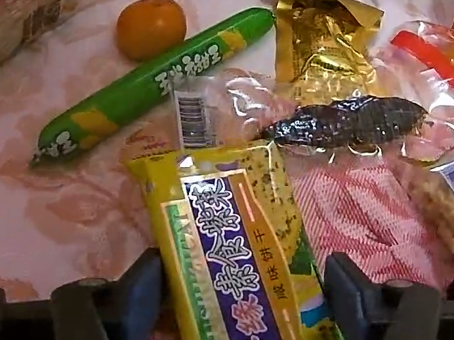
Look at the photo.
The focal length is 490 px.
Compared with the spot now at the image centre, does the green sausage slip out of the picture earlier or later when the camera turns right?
Earlier
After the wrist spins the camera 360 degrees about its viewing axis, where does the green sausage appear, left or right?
Left
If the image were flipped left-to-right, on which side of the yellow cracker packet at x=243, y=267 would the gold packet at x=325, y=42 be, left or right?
Left
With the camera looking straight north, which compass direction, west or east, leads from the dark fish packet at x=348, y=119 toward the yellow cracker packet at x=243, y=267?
West
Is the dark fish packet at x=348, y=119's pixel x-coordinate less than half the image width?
No
